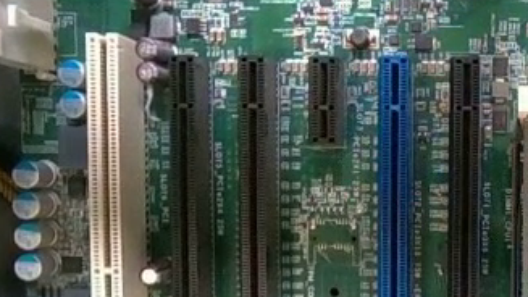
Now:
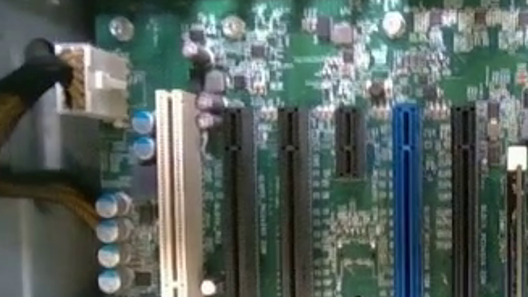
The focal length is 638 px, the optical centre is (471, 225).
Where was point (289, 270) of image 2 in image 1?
[251, 256]
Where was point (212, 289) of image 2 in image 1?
[154, 278]
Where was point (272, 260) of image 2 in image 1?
[229, 243]
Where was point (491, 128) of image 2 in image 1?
[497, 87]
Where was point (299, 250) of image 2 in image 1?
[263, 232]
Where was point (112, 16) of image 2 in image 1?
out of view
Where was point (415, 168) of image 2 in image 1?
[405, 132]
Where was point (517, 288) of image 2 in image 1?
[525, 279]
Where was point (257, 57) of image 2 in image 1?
out of view
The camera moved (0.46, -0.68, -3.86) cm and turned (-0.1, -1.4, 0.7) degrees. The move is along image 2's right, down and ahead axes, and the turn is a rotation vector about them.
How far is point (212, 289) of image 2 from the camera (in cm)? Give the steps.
Same point in image 1: (154, 278)
Lens distortion: small
Corrected for the turn = (154, 278) rotated by (0.1, 1.4, -0.7) degrees = (174, 280)
Parallax in x = 174 - 212 = -38 px
Pixels from centre = 174 - 471 = -297 px
Depth = (focal length * move right - pixels from centre * move ahead) / parallax = (638 * 0.46 - (-297) * (-3.86)) / (-38) = (293.48 - 1146.42) / (-38) = -852.94 / (-38) = 22.4 cm
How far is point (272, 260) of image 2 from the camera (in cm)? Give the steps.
Same point in image 1: (229, 243)
Lens distortion: small
Corrected for the turn = (229, 243) rotated by (0.1, 1.4, -0.7) degrees = (247, 245)
Parallax in x = 247 - 272 = -25 px
Pixels from centre = 247 - 471 = -224 px
Depth = (focal length * move right - pixels from centre * move ahead) / parallax = (638 * 0.46 - (-224) * (-3.86)) / (-25) = (293.48 - 864.64) / (-25) = -571.16 / (-25) = 22.8 cm
